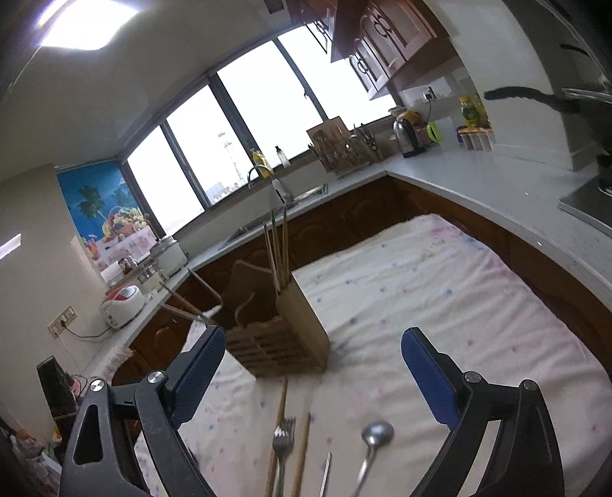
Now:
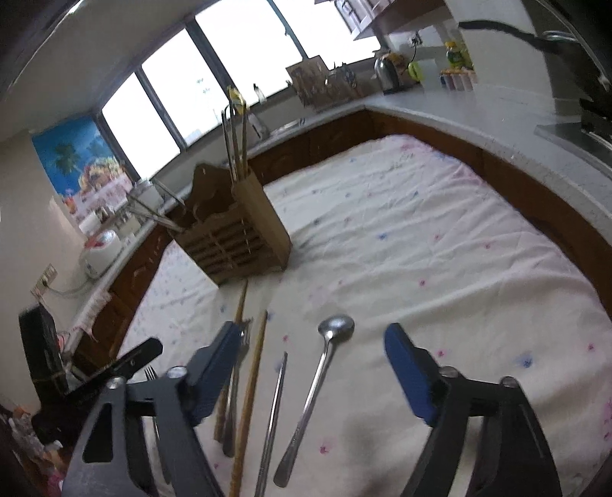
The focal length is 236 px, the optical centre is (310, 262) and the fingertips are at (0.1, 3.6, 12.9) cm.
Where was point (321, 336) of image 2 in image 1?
[364, 442]
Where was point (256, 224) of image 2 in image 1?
[300, 335]
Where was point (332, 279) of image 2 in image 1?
[372, 386]
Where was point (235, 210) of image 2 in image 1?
[279, 322]
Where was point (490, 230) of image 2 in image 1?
[517, 331]
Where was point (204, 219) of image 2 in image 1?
[246, 324]
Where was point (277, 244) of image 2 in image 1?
[318, 349]
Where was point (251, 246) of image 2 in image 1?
[293, 352]
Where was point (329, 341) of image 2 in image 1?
[371, 446]
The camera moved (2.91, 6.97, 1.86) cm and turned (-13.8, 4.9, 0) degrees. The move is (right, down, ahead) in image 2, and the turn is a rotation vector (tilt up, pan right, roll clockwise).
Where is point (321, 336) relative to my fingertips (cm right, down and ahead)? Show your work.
Match in image 1: (364, 442)
Lens distortion: too large to triangulate
Estimated depth: about 22.8 cm
Right of the camera: about 1.1 cm
Down from the camera: about 7.5 cm
Offset = (right, down, depth) - fingertips = (1.1, 7.5, 22.8) - (0.1, 3.6, 12.9) = (1.0, 3.9, 9.9) cm
Between the fingers? no
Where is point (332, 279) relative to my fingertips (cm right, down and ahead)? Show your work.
Match in image 1: (372, 386)
Lens distortion: too large to triangulate
Estimated depth: about 27.9 cm
Right of the camera = (x - centre x) * depth / focal length = (332 - 310) * 27.9 / 236 = 2.6 cm
Down from the camera = (y - centre y) * depth / focal length = (279 - 262) * 27.9 / 236 = 2.0 cm
Offset = (right, down, depth) - fingertips = (2.6, 2.0, 27.9) - (0.1, 3.6, 12.9) = (2.5, -1.6, 15.0) cm
Between the fingers? no
